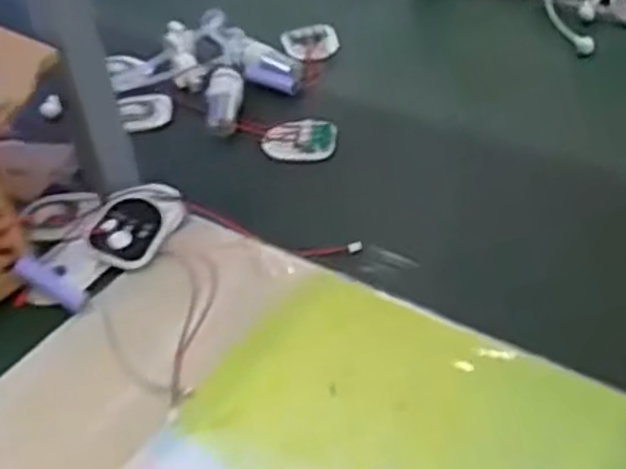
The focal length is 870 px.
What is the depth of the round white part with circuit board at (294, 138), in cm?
70.1
